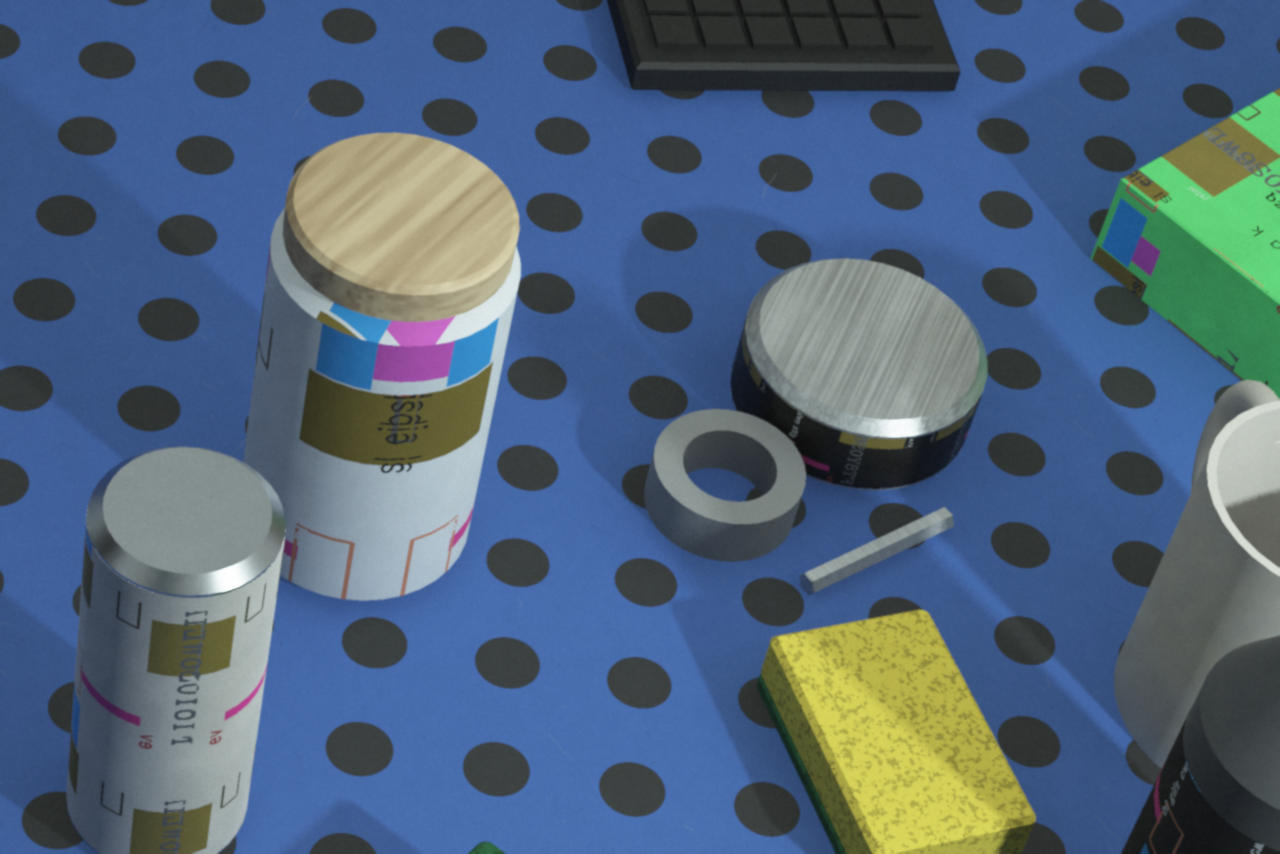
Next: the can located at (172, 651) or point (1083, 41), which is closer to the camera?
The can located at (172, 651).

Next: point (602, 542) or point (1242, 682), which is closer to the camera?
Point (1242, 682).

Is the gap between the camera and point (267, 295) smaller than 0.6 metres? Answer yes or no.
No.

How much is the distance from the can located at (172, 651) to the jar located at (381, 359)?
Approximately 0.120 metres.

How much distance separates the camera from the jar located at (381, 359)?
Approximately 0.925 metres.

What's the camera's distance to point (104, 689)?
Approximately 0.872 metres.

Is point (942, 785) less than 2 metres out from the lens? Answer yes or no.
Yes.

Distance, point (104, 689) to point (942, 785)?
Approximately 0.261 metres.

